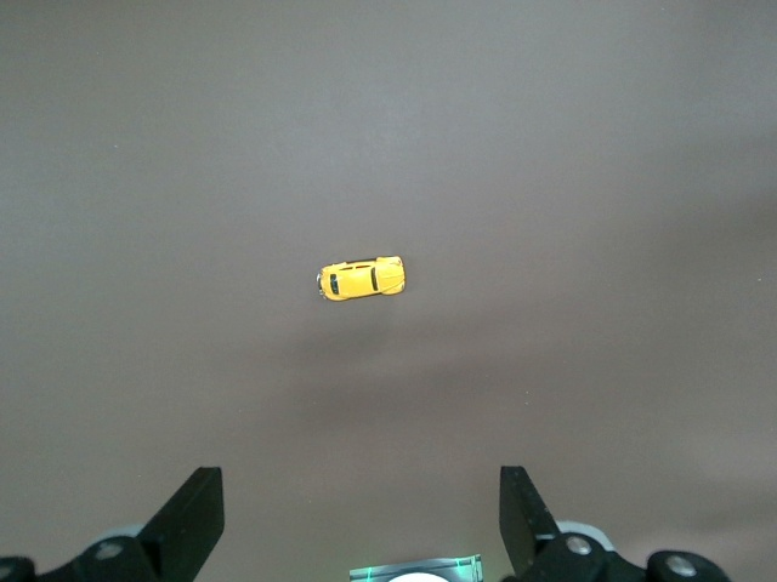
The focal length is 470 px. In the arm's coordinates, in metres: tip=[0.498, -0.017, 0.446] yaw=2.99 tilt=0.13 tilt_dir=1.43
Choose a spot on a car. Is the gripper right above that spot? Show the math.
Car: at (379, 275)
Spot straight below the gripper: (383, 273)
Error right in the image: about -0.005 m
Error up in the image: about -0.004 m
Image right, in the arm's axes = (cos(yaw), sin(yaw)) = (cos(2.99), sin(2.99)) = (-0.989, 0.151)
Image up, in the arm's axes = (-sin(yaw), cos(yaw)) = (-0.151, -0.989)
Move = error right * image right + error up * image up = -0.005 * (-0.989, 0.151) + (-0.004) * (-0.151, -0.989) = (0.006, 0.003) m
Target = tip + move = (0.498, -0.017) + (0.006, 0.003) = (0.504, -0.014) m
Distance to move = sqrt(0.006^2 + 0.003^2) = 0.007 m
Lined up (within 0.02 m)? 0.007 < 0.02, so yes
